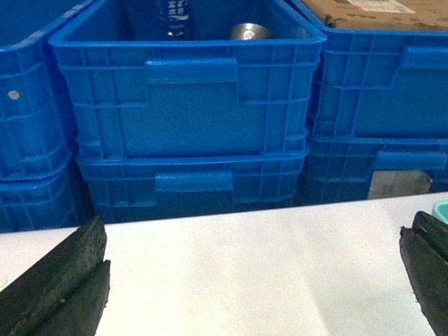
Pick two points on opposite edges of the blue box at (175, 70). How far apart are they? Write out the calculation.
Actual span ≈ 29.1 cm
Edges: (64, 74), (316, 66)
Span in pixels = √((316 - 64)² + (74 - 66)²) = 252 px
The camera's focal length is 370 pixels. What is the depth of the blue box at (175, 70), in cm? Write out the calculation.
Distance from the camera = focal length · actual span / span in pixels = 370 · 29.1 / 252 = 42.7 cm
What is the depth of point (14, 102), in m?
0.388
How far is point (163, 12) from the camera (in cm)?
68.7
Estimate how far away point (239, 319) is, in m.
0.347
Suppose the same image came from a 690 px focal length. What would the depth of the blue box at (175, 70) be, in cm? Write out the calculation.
Distance from the camera = focal length · actual span / span in pixels = 690 · 29.1 / 252 = 79.7 cm
